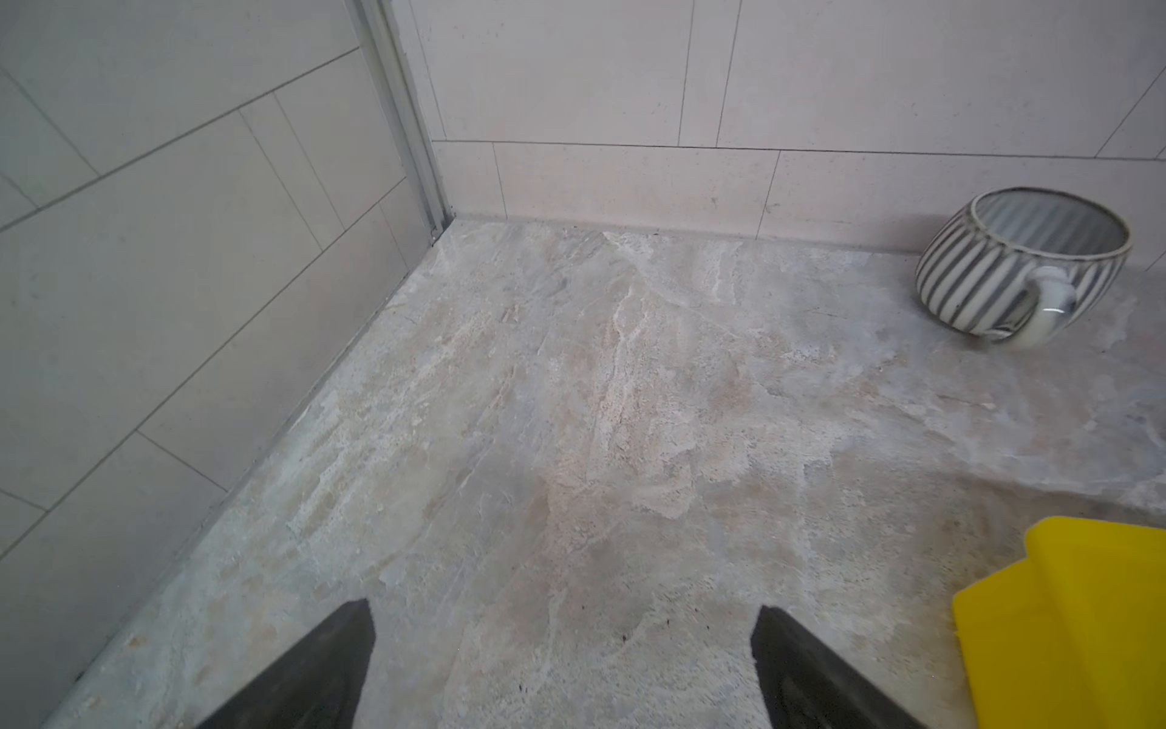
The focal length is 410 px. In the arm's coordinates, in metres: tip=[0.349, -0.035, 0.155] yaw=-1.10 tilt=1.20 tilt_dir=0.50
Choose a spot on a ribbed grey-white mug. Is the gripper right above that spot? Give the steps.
Ribbed grey-white mug: pixel (1022, 262)
Going straight down, the gripper lands at: (594, 687)
Offset right in the picture ≈ 0.283 m
Offset up in the picture ≈ 0.195 m
Picture right, in the arm's axes = (cos(yaw), sin(yaw)) = (cos(-1.10), sin(-1.10)) = (0.454, -0.891)
Picture up, in the arm's axes = (-sin(yaw), cos(yaw)) = (0.891, 0.454)
Move = offset right × picture right + offset up × picture up = 0.283 × (0.454, -0.891) + 0.195 × (0.891, 0.454) = (0.302, -0.164) m
New position = tip + move = (0.349, -0.035) + (0.302, -0.164) = (0.651, -0.199) m
Distance to move = √(0.302² + (-0.164)²) = 0.344 m
Lined up (within 0.02 m)? 0.344 ≥ 0.02, so no
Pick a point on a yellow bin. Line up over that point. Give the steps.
Yellow bin: pixel (1046, 684)
Going straight down, the gripper lands at: (594, 687)
Offset right in the picture ≈ 0.171 m
Offset up in the picture ≈ -0.006 m
Picture right, in the arm's axes = (cos(yaw), sin(yaw)) = (cos(-1.10), sin(-1.10)) = (0.454, -0.891)
Picture up, in the arm's axes = (-sin(yaw), cos(yaw)) = (0.891, 0.454)
Move = offset right × picture right + offset up × picture up = 0.171 × (0.454, -0.891) + (-0.006) × (0.891, 0.454) = (0.072, -0.155) m
New position = tip + move = (0.349, -0.035) + (0.072, -0.155) = (0.421, -0.190) m
Distance to move = √(0.072² + (-0.155)²) = 0.171 m
Lined up before moving (within 0.02 m)? 0.171 ≥ 0.02, so no
